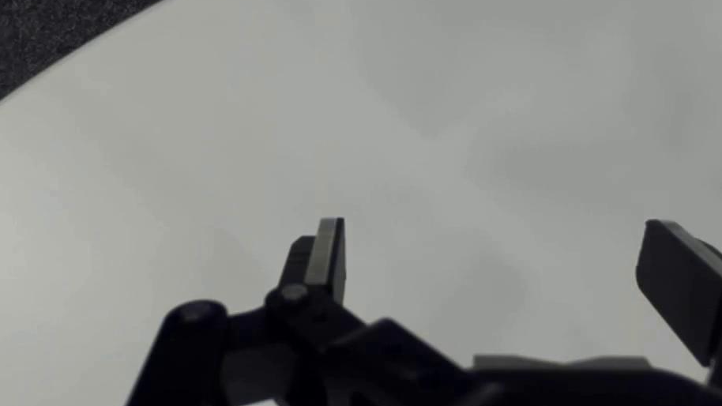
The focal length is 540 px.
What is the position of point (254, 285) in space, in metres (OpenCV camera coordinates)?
(-0.042, 0.033, 0.219)

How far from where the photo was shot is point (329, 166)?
20.8 centimetres

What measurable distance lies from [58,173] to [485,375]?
0.646ft

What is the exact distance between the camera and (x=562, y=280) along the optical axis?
205 millimetres

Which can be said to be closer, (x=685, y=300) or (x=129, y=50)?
(x=685, y=300)

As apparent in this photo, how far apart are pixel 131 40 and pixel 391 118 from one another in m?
0.104

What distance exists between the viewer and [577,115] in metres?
0.194

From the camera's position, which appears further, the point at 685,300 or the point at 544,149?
the point at 544,149

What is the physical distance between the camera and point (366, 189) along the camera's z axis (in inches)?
8.17

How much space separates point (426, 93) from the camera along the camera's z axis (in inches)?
7.82

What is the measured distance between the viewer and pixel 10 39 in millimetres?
897

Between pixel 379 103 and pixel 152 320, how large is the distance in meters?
0.127

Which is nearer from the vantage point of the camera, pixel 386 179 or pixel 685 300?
pixel 685 300

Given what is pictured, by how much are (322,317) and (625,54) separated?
15.0 centimetres

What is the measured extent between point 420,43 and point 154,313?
5.93 inches

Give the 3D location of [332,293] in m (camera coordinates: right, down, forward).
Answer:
(-0.006, 0.020, 0.125)

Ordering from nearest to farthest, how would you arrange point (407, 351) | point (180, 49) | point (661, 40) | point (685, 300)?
1. point (407, 351)
2. point (685, 300)
3. point (661, 40)
4. point (180, 49)

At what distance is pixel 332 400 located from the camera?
0.099 m

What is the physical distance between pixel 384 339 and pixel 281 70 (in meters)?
0.135

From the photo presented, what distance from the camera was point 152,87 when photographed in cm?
21.0

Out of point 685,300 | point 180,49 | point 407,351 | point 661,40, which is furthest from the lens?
point 180,49

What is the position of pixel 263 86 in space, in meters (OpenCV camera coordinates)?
(-0.037, -0.045, 0.205)

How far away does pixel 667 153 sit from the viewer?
19.2 cm
